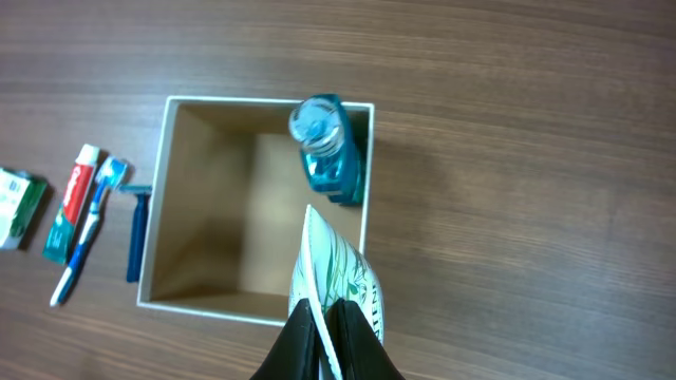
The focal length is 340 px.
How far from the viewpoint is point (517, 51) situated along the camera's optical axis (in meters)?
0.378

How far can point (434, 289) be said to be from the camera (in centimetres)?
35.7

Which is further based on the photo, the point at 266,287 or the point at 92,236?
the point at 92,236

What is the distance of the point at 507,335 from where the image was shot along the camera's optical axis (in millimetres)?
344

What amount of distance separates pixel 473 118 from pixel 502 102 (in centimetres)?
3.5

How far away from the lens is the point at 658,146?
13.73 inches

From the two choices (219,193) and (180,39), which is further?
(180,39)

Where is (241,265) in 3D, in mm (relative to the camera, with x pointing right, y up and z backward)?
(-105, -86, -384)

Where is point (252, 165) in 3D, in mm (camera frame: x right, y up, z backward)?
(-94, 27, -396)

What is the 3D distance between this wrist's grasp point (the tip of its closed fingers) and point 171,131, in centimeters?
27.1

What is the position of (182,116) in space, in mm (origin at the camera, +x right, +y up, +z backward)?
(-142, 67, -318)

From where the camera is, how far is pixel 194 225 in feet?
1.189

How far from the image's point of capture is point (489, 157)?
36.7 centimetres

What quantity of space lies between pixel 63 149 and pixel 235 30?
0.866 ft

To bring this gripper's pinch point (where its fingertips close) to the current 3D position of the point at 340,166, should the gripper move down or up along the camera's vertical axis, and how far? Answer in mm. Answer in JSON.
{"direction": "up", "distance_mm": 51}

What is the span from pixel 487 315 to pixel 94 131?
1.664 ft

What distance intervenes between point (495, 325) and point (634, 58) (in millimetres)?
319

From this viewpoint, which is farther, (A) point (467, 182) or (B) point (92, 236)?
(B) point (92, 236)

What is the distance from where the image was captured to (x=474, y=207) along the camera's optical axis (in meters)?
0.363

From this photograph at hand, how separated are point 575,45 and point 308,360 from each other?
0.449 meters

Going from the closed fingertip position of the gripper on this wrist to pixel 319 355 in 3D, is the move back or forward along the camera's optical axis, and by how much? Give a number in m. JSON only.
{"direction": "back", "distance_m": 0.020}

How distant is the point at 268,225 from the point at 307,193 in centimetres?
5.7

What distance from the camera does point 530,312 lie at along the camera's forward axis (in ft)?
1.127

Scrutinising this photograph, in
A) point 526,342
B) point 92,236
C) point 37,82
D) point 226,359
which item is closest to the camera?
point 526,342

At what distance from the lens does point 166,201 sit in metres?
0.309

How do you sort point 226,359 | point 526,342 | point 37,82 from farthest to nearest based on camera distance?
point 37,82, point 226,359, point 526,342

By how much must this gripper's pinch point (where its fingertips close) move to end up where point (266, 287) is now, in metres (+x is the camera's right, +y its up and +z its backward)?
(-0.075, -0.074, -0.283)
